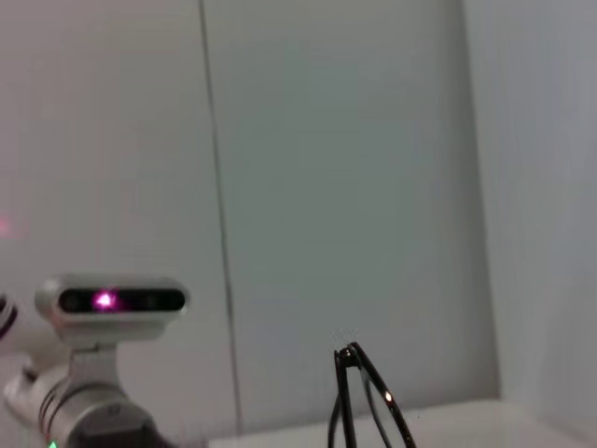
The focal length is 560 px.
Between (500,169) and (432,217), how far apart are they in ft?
0.367

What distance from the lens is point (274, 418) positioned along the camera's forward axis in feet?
2.485

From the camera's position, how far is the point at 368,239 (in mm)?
784

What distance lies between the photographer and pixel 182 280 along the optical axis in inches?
28.30

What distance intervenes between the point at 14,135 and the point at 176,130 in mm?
185

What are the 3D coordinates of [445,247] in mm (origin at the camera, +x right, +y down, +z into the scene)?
(202, 32, 813)

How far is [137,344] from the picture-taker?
0.710m

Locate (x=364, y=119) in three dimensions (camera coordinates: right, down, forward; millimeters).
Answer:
(82, -145, 775)

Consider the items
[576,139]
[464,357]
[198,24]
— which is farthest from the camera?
[464,357]

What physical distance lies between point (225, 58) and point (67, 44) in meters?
0.185

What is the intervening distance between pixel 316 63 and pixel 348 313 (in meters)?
0.341

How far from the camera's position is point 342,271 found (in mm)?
776

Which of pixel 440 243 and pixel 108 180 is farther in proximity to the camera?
pixel 440 243

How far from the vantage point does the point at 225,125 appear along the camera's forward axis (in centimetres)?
72.7

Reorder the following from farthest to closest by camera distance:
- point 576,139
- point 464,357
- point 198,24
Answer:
point 464,357 → point 198,24 → point 576,139

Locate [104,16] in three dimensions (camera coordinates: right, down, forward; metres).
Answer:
(-0.240, -0.251, 0.683)

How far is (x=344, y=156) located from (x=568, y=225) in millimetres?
290

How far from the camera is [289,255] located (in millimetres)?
756

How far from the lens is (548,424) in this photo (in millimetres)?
733

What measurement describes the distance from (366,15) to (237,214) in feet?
1.045

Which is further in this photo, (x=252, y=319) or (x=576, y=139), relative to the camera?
(x=252, y=319)

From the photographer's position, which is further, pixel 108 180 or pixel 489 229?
pixel 489 229

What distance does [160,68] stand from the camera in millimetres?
702
